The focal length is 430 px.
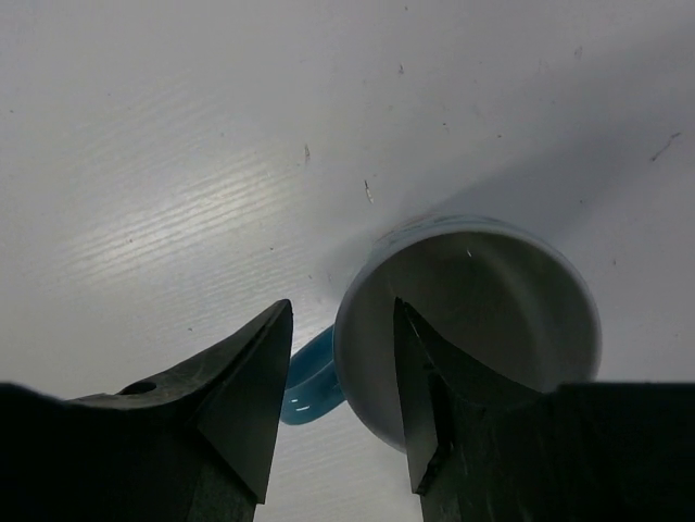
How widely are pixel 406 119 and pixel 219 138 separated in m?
0.097

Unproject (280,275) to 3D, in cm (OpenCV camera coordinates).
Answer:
(-4.2, 0.9, 23.6)

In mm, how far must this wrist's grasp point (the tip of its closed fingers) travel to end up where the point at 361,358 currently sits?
19

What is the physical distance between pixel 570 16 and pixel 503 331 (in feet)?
0.501

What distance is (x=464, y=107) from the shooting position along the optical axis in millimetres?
212

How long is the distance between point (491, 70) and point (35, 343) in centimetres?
29.9

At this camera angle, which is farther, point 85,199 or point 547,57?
point 85,199

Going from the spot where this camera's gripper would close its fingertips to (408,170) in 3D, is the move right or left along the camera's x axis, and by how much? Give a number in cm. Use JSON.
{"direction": "right", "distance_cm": 3.2}

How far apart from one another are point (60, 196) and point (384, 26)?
0.195 meters

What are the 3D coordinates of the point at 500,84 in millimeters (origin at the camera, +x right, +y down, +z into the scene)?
(71, -86, 209)

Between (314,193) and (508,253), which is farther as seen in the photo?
(314,193)

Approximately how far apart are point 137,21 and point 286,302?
0.170m

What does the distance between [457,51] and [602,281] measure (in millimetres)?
142

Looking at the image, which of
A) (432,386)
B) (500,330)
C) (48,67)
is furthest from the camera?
(48,67)

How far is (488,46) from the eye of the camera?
20.6 cm

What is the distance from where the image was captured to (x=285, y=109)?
21.6 centimetres

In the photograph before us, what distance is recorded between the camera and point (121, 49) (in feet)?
0.701

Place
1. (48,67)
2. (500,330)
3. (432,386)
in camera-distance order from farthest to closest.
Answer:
(48,67), (500,330), (432,386)

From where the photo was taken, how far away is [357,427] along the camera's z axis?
0.255 meters

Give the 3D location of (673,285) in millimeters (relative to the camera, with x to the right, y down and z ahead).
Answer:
(171, 15, 228)

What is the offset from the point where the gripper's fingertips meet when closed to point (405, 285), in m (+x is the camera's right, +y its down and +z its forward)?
(0.030, -0.005, 0.068)

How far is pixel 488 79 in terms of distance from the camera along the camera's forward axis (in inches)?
8.23

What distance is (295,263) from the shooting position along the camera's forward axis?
234 mm

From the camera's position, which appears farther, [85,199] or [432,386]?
[85,199]

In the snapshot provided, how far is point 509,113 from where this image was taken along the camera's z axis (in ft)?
0.696

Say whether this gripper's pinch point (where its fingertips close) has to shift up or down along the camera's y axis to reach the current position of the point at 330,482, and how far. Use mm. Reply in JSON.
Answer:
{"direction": "down", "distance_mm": 121}

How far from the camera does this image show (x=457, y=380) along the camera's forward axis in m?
0.080
